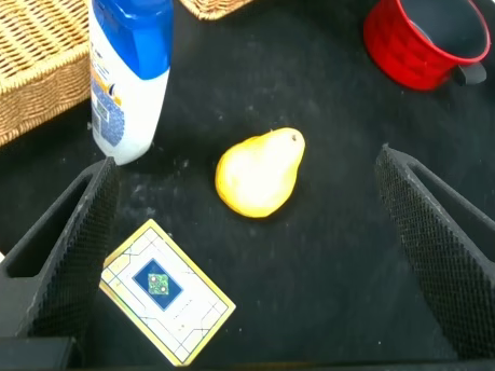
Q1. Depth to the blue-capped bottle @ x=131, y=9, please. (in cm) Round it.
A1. 16 centimetres

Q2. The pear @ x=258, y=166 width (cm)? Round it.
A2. 6 centimetres

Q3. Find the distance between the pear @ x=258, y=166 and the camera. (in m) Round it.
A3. 0.28 metres

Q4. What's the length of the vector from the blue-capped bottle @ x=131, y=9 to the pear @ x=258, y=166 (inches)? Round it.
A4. 6 inches

